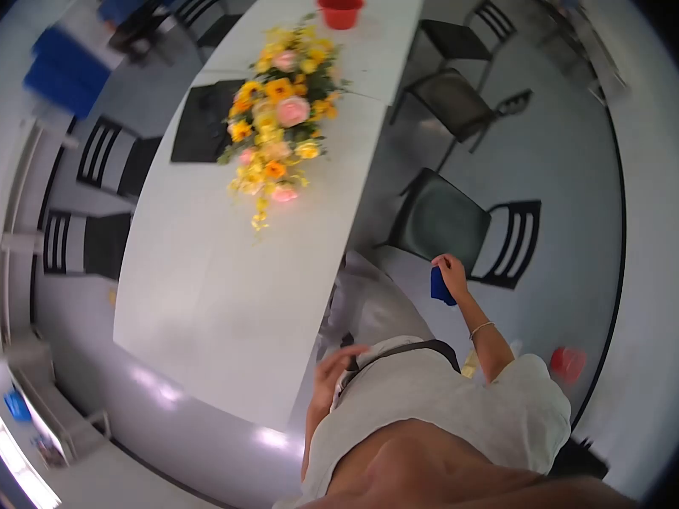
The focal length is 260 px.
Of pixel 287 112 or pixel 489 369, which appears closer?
pixel 489 369

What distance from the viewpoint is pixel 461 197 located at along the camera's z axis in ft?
3.503

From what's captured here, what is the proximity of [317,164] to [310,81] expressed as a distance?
0.816ft

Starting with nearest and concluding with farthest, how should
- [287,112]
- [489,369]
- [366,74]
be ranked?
[489,369] < [287,112] < [366,74]

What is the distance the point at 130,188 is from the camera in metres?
1.092

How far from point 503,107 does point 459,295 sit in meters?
1.026

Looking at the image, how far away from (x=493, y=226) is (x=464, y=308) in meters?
0.677

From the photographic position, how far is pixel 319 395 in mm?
406

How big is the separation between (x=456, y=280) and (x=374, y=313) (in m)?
0.250

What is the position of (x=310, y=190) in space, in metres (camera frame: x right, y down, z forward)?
(-0.081, -0.184, 0.736)

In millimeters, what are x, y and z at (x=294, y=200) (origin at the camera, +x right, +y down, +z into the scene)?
(-130, -157, 741)

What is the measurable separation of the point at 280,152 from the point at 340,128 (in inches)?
8.59

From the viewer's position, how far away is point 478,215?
1.063 m

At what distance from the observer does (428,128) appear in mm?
1618

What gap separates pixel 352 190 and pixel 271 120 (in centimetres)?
30.7

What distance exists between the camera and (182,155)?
724 mm

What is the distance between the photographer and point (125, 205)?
3.627 feet

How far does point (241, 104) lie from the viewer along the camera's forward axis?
0.630m

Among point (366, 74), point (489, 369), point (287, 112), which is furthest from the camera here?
point (366, 74)

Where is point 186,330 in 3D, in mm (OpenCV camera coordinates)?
(-548, 275, 801)

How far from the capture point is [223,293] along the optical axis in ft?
2.507
